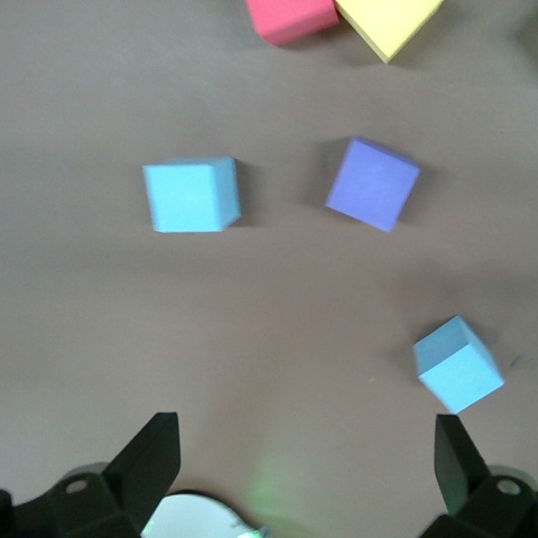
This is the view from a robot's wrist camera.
### Is the yellow block located at <387, 22> on the left or right of the gripper as seen in the photo?
1: left
2: right
2

### At what distance from the camera does the blue block located at <458, 370> appear?
1: 42.1 centimetres
2: 20.6 centimetres
3: 29.5 centimetres
4: 60.3 centimetres
1

### Shift the hand to face the red block located at <281, 21>: how much over and up or down?
1: right: 3.0 centimetres, down: 23.9 centimetres
2: right: 3.0 centimetres, up: 23.9 centimetres
3: left: 3.0 centimetres, up: 23.9 centimetres
4: left: 3.0 centimetres, down: 23.9 centimetres
3

### How far from the tips of my gripper is the purple block located at <377, 178>?
1: 12.7 centimetres
2: 6.5 centimetres
3: 48.7 centimetres
4: 24.9 centimetres
4

### From the gripper's perspective, how far above or below its aim is the yellow block located at <387, 22>?
1: down: 23.5 centimetres
2: up: 23.5 centimetres
2

